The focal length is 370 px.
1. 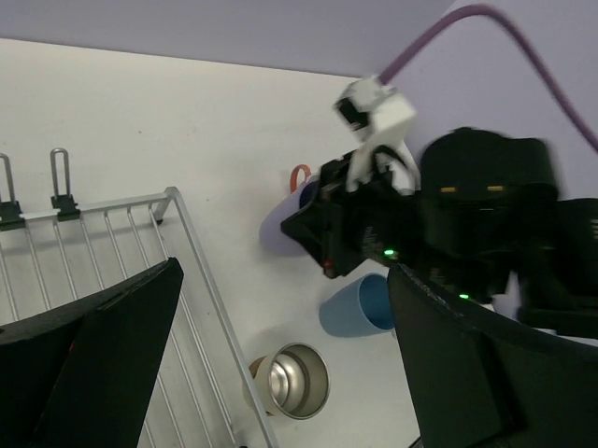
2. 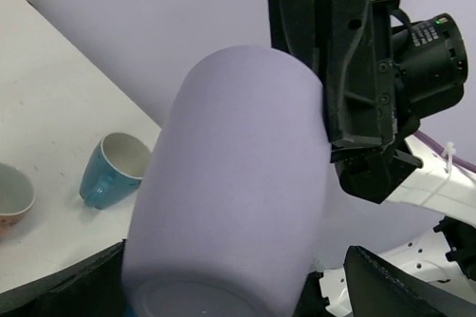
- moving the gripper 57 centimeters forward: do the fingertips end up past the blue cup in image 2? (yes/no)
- yes
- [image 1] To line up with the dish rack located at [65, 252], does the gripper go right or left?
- left
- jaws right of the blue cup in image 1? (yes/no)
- no
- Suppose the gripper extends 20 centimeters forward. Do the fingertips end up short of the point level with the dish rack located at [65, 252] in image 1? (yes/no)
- no
